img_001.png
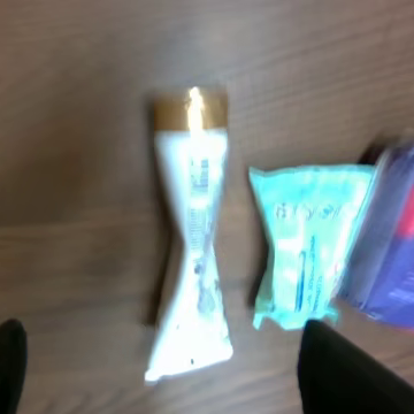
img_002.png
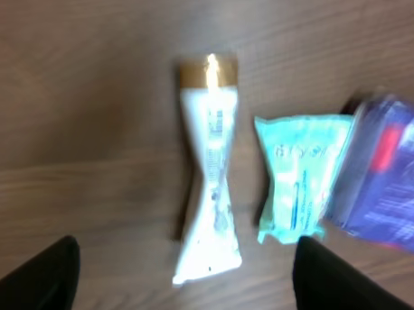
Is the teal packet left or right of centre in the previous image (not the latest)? right
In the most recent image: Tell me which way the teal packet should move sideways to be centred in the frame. left
